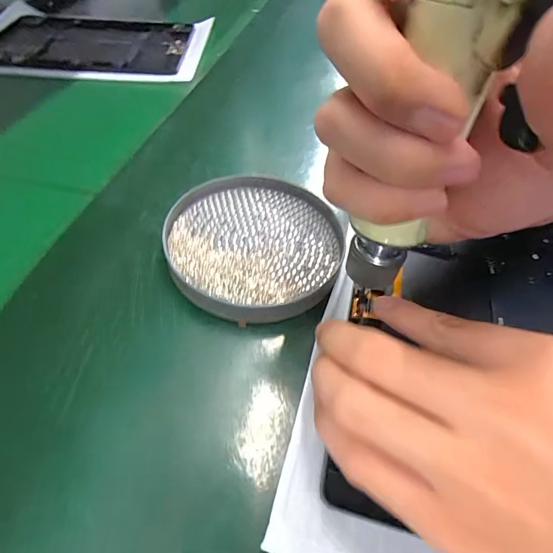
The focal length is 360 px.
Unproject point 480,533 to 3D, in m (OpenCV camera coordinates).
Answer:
(0.062, 0.078, 0.107)

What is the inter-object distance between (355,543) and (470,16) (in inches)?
7.37

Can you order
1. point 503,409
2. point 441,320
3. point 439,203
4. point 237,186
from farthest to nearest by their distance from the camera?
1. point 237,186
2. point 441,320
3. point 439,203
4. point 503,409

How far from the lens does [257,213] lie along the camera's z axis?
0.26 meters

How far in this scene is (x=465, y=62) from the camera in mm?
105

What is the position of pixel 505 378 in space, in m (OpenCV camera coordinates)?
(0.073, 0.032, 0.114)

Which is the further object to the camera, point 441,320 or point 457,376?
point 441,320

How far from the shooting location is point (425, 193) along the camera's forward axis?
4.99 inches

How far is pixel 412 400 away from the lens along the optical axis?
0.12 m

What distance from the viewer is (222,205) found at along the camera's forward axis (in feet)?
0.85

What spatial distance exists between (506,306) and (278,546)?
0.22 metres

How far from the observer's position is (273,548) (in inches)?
5.56

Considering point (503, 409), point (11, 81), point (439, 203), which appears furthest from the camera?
point (11, 81)

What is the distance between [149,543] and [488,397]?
2.401 feet

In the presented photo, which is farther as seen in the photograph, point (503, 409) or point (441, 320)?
point (441, 320)

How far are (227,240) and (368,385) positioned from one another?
0.14m

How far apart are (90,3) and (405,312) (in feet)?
3.26

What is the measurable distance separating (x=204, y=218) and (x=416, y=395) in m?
0.18

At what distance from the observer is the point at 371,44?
4.15 inches

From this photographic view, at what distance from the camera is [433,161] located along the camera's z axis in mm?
117

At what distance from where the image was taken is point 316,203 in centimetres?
26.2

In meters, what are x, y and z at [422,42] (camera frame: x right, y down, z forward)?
(0.044, -0.070, 0.107)

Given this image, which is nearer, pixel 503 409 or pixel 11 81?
pixel 503 409
